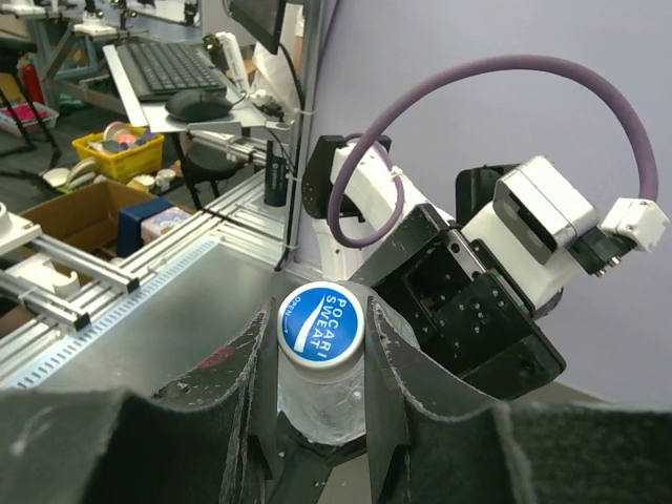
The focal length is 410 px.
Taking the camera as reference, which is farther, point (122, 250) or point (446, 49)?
point (122, 250)

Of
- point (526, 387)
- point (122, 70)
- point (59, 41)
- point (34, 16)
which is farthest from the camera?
point (59, 41)

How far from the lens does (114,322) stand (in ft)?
2.499

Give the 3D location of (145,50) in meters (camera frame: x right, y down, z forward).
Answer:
(-0.376, -0.404, 0.805)

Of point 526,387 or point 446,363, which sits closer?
point 526,387

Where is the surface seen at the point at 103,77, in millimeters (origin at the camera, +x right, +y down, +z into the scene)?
(-1854, -1423, 3246)

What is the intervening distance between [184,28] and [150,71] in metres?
2.654

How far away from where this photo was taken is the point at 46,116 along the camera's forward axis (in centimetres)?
296.8

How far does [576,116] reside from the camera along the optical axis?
0.612m

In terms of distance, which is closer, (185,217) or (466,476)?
(466,476)

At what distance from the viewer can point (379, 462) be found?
0.271ft

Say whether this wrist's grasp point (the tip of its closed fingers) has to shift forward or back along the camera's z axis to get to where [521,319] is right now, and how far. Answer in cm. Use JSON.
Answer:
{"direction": "forward", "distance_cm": 5.5}

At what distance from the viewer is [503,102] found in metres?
0.642

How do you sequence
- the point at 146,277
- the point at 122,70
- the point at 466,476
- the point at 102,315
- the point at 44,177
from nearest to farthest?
the point at 466,476
the point at 122,70
the point at 102,315
the point at 146,277
the point at 44,177

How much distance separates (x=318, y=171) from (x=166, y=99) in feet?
1.060

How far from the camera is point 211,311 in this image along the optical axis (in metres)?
0.818

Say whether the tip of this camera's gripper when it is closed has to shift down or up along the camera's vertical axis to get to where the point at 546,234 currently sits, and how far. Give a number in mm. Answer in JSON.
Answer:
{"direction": "up", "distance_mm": 30}

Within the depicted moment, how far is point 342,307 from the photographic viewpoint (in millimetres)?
132

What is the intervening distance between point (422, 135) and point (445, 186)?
0.100 m

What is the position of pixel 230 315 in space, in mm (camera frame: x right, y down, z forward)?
(-209, 119, 818)

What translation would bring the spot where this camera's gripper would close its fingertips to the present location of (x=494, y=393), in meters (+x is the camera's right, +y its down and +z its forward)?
(0.082, 0.048, 0.054)

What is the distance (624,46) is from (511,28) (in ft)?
0.486

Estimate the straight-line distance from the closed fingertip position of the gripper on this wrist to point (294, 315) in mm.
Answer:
20

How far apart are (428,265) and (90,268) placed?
0.801 m

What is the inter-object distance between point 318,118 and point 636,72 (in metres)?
0.497

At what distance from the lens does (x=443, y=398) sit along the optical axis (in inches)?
2.76

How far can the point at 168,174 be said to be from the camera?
2.695 meters
